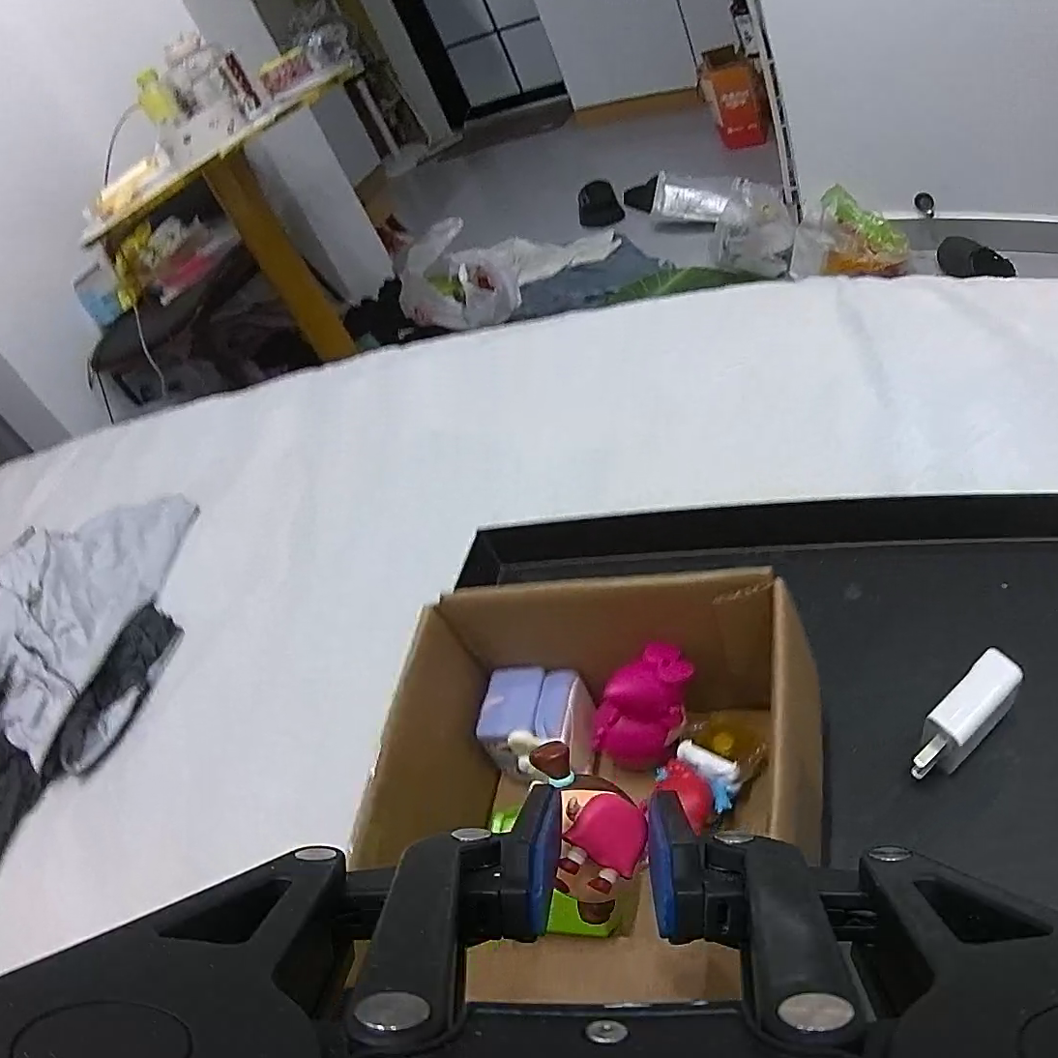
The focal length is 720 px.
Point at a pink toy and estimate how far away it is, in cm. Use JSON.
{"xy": [644, 709], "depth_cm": 28.9}
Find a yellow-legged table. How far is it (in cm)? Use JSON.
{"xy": [238, 187], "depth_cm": 91.7}
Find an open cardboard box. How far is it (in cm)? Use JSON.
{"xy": [794, 690], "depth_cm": 24.4}
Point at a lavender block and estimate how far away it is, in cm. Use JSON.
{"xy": [524, 706], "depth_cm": 31.3}
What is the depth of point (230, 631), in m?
0.499
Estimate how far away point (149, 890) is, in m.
0.382
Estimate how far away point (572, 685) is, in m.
0.315
